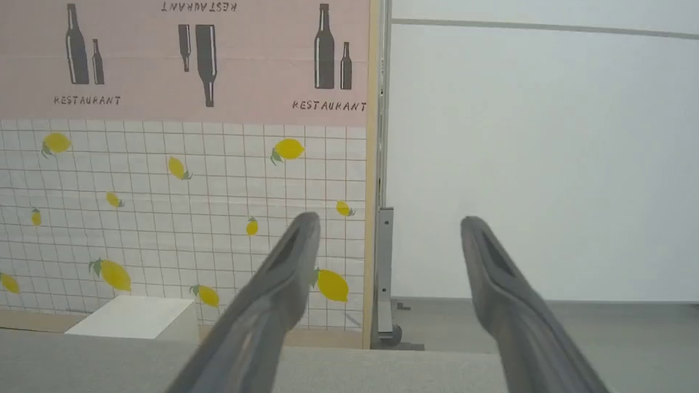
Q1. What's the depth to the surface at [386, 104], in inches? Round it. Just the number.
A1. 40

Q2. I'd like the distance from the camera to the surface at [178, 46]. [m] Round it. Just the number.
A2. 0.85

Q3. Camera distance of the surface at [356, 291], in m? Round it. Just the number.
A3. 0.95

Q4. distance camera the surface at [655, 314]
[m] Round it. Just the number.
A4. 1.20

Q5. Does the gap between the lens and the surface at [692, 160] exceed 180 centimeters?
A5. No

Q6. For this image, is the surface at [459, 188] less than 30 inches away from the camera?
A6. No

